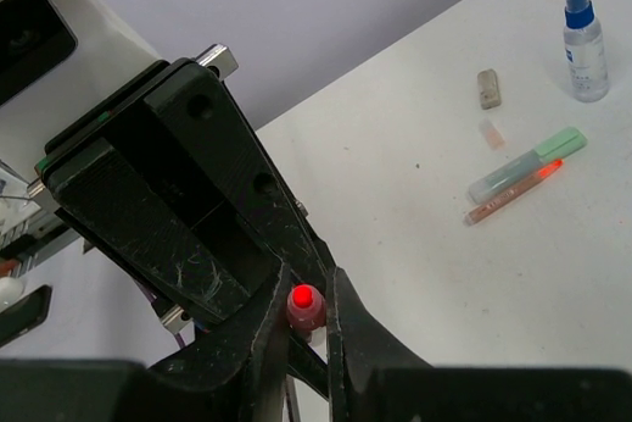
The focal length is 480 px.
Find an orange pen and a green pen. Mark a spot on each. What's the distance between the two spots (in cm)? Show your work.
Orange pen: pixel (508, 195), depth ≈ 46.6 cm
Green pen: pixel (568, 140), depth ≈ 45.5 cm
Gap across the image ≈ 7.5 cm
Depth gap = 46.6 - 45.5 = 1.1 cm
Distance = √(gap across the image² + depth gap²) = √(7.5² + 1.1²) = 7.6 cm
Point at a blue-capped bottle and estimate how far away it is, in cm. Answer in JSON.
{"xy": [583, 43], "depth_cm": 43.1}
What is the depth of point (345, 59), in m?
0.767
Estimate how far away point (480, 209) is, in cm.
47.3
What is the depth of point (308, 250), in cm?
16.3
